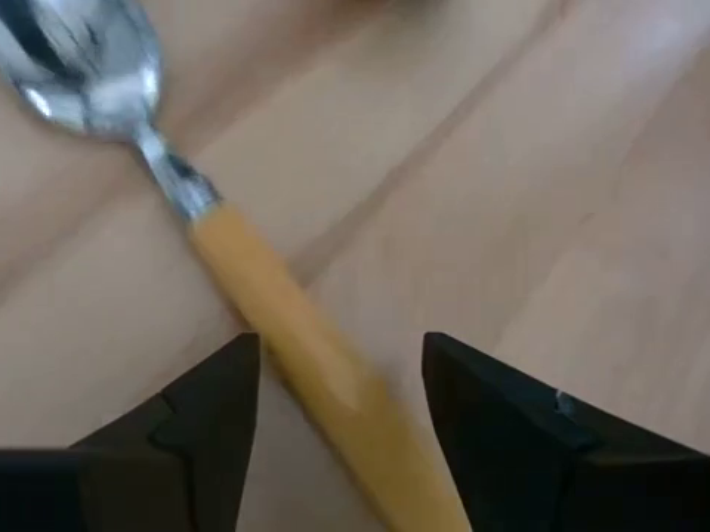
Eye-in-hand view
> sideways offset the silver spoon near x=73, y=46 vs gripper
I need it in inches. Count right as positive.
-2.7
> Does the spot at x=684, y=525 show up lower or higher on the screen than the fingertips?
lower
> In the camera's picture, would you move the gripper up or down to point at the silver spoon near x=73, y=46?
up
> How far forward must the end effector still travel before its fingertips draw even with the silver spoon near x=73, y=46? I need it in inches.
1.6
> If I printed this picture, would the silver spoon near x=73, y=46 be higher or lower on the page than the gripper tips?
higher
